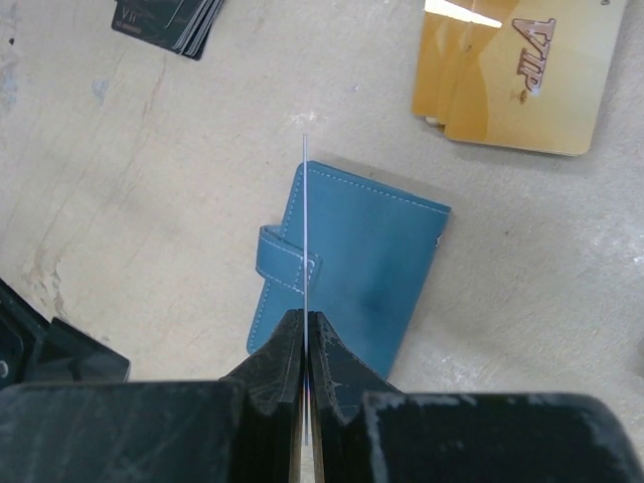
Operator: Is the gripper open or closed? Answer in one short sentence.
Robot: The gripper is closed or very nearly so.
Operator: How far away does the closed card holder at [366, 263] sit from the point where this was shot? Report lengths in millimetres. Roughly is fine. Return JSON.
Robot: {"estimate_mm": 202}
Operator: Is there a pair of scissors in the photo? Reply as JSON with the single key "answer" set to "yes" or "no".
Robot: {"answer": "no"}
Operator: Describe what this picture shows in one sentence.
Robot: A dark gripper is positioned over a blue stitched card holder on a pale, scuffed surface, with yellow-gold cards at the upper right and a stack of dark cards at the upper left.
